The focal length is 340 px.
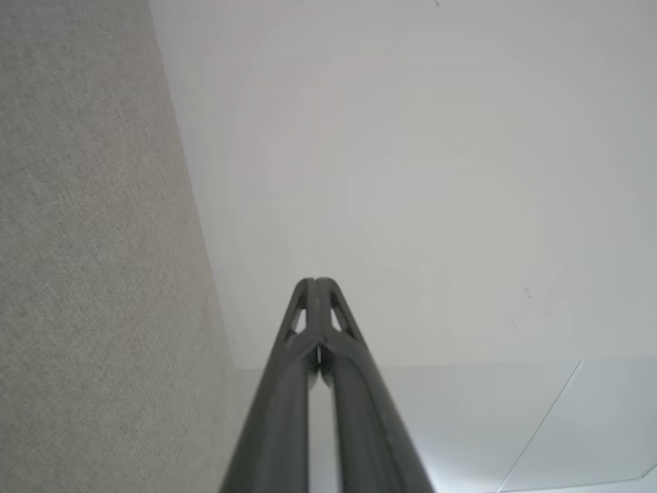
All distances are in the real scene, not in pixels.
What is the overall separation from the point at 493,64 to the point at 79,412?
56.9cm

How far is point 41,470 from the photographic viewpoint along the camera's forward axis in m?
0.169

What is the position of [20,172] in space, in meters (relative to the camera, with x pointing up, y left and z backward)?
(0.037, 0.155, -0.158)

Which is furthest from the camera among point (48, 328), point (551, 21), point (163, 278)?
point (551, 21)

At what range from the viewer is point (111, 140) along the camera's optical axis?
234 mm

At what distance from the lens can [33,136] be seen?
6.53 inches

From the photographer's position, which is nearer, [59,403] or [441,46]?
[59,403]

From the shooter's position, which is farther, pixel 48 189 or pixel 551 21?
pixel 551 21

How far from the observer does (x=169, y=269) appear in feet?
1.049

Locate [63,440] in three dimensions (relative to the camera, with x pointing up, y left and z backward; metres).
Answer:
(-0.111, 0.151, -0.184)

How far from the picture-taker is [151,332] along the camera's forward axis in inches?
11.03

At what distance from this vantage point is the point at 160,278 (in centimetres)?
30.0

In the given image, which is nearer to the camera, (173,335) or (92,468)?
(92,468)

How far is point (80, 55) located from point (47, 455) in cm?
23.9

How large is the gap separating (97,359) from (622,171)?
2.306 feet

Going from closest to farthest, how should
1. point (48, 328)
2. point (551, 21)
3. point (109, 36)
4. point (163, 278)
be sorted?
point (48, 328)
point (109, 36)
point (163, 278)
point (551, 21)

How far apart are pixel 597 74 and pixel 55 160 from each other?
23.97 inches

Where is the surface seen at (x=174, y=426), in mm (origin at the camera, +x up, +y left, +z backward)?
(-173, 148, -320)

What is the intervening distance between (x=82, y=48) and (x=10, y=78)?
0.069 m

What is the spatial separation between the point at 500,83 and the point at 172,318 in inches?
20.05

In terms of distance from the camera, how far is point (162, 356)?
0.982 ft

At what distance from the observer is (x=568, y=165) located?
0.518m

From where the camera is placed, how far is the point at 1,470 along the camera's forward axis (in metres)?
0.146
